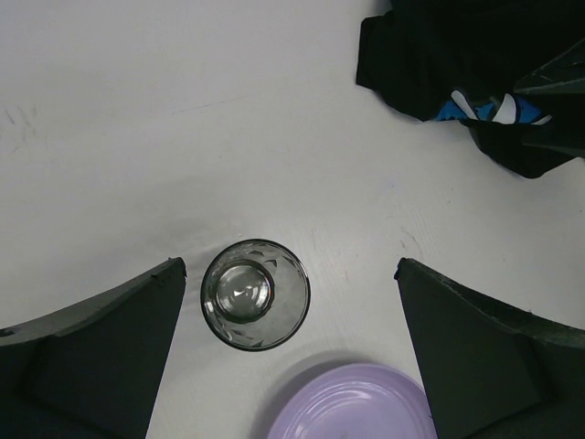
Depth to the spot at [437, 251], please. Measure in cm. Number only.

41.4

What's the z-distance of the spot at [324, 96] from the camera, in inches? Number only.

16.0

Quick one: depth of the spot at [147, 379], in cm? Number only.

11.2

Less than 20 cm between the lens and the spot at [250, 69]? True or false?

false

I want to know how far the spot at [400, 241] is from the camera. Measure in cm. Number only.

40.4

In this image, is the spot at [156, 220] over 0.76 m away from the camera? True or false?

false

